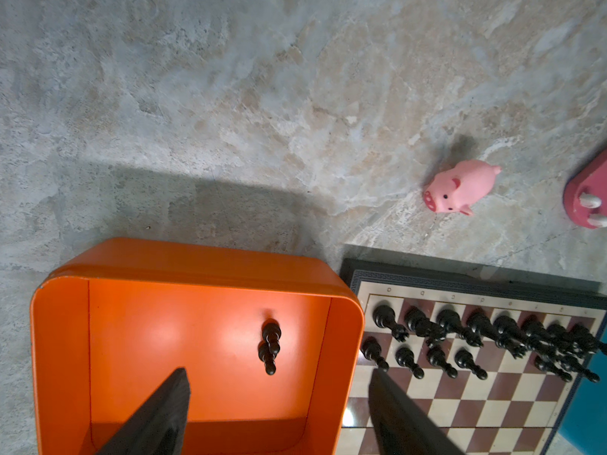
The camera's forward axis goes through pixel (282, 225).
Locate the pink pig in 3D relative to the camera. Output x, y, z in centimetres, where the axes are x right, y down, z forward.
Answer: 12.9, -3.1, 18.5
Roughly where is the black pawn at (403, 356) relative to the camera, in centimetres? Use x right, y down, z forward for the axes and give x, y, z.
Answer: 10.7, 9.9, 22.0
